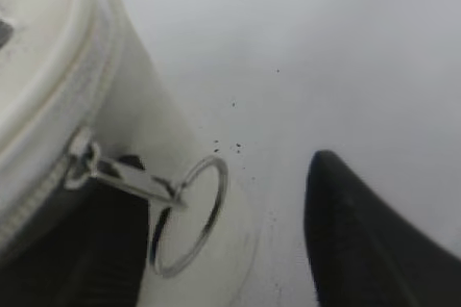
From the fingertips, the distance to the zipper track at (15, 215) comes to 2.0 inches.
